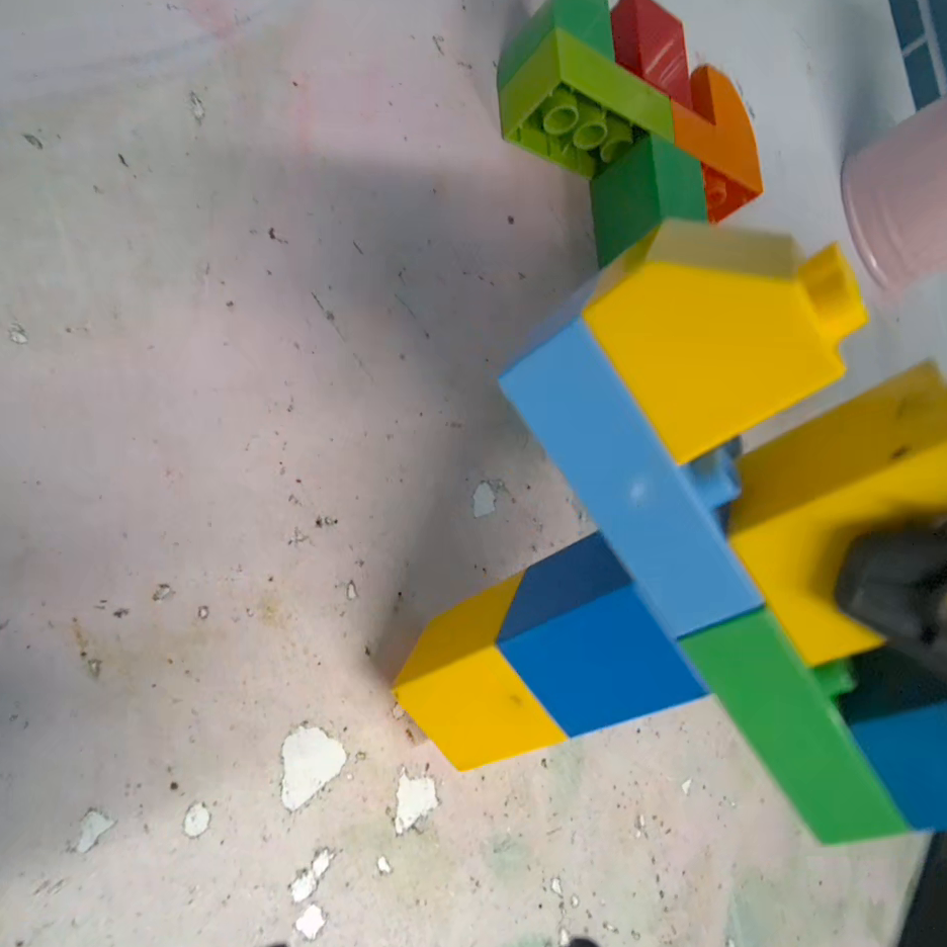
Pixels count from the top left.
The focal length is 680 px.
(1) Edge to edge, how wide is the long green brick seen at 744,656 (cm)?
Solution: 1.9 centimetres
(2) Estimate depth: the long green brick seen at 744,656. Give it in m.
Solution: 0.136 metres
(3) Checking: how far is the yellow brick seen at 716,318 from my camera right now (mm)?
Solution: 108 millimetres
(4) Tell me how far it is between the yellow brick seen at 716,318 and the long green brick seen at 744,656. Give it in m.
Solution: 0.063 metres
